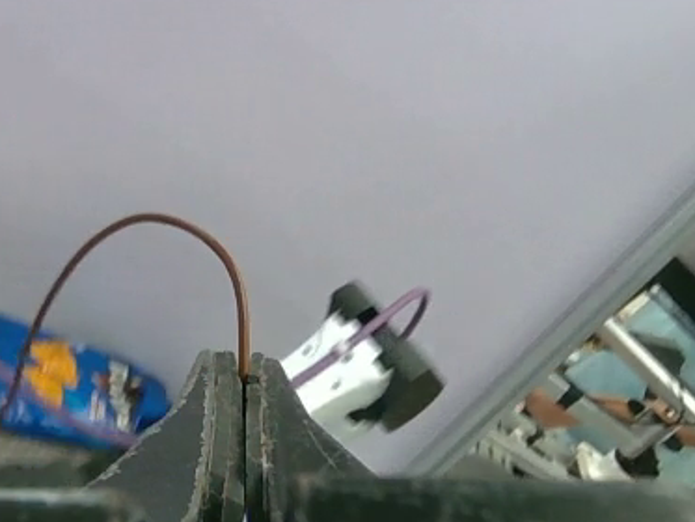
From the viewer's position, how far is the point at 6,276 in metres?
0.92

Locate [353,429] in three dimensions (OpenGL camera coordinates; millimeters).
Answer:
(3, -137, -598)

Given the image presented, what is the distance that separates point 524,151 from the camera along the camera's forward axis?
80.2 cm

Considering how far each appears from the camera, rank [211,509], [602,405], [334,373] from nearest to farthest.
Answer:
1. [211,509]
2. [334,373]
3. [602,405]

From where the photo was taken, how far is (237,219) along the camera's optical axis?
864mm

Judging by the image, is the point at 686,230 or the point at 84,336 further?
the point at 84,336

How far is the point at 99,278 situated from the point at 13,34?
0.31 metres

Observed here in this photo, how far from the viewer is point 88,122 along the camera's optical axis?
2.728 ft

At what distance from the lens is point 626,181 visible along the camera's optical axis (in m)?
0.80

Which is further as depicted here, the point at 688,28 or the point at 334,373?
the point at 688,28

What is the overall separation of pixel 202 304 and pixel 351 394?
431 millimetres

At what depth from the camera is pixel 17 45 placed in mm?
802

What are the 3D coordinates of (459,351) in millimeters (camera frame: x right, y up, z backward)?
(133, -110, -910)

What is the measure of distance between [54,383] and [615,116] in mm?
678

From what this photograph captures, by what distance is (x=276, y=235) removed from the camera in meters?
0.87

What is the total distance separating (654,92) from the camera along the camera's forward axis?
76.8cm

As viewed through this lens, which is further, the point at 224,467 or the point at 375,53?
the point at 375,53

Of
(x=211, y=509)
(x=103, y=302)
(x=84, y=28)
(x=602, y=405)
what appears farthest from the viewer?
(x=602, y=405)

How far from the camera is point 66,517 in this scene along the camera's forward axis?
0.03 metres

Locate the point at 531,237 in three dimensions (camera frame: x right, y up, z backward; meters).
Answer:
(0.201, 0.025, -0.840)

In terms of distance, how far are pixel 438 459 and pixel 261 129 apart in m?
0.47

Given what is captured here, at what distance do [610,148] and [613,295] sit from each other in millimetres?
158

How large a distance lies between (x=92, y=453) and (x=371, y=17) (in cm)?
57.4
